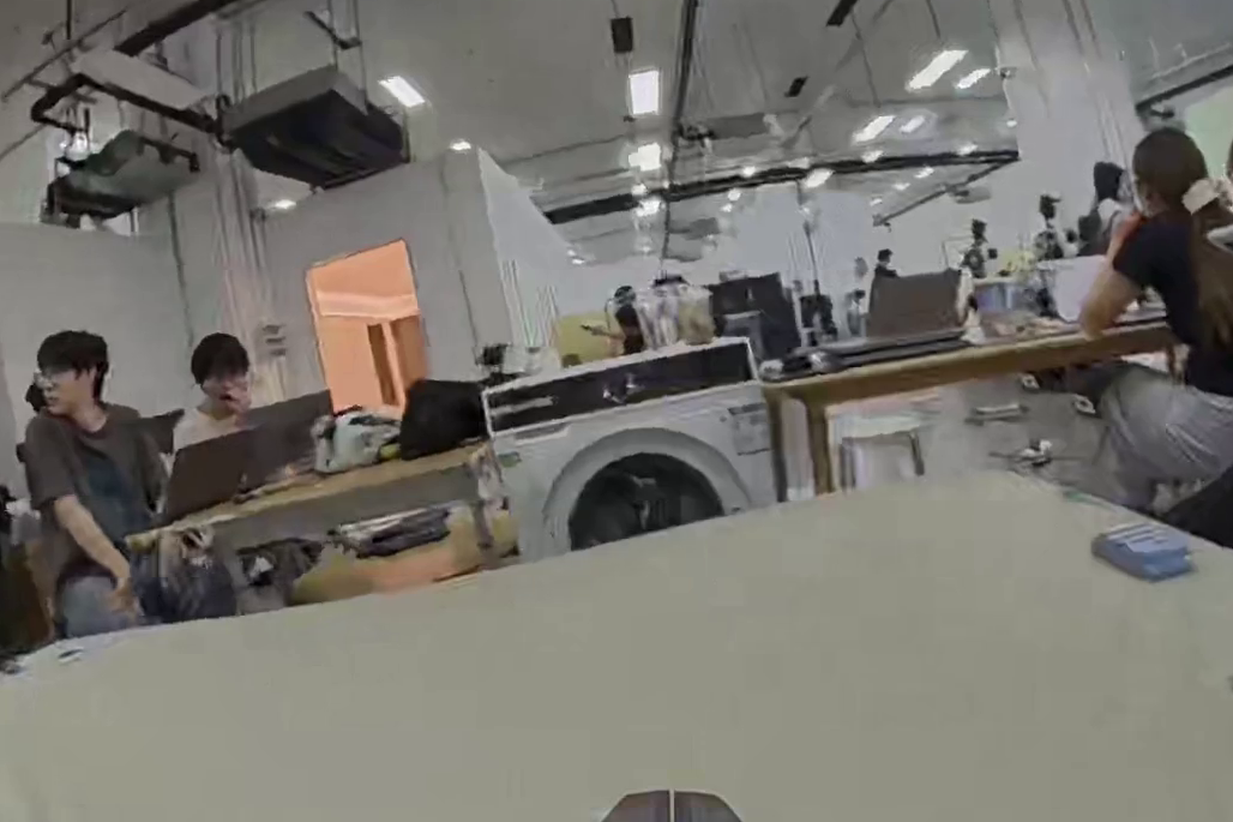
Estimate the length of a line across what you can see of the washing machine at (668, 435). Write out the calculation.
Physical size ≈ 58.4 cm
Edges: (501, 475), (766, 413)
Size in the image = √((766 - 501)² + (475 - 413)²) = 272 px
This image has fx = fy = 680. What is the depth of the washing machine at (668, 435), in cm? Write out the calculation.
Distance = focal length · physical size / size in the image = 680 · 58.4 / 272 = 146.0 cm
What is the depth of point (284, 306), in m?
5.759
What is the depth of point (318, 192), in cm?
558.5
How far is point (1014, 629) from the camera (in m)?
0.564
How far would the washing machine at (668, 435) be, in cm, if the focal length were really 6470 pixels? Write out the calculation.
Distance = focal length · physical size / size in the image = 6470 · 58.4 / 272 = 1389.1 cm
